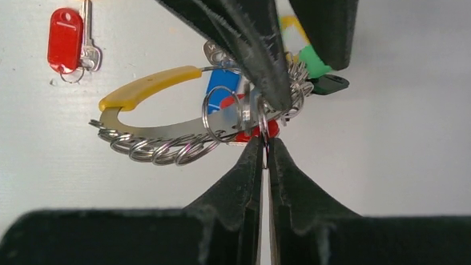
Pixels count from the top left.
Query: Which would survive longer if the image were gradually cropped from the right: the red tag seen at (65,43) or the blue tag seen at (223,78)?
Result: The red tag.
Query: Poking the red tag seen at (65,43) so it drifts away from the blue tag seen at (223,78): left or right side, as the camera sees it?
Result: Right.
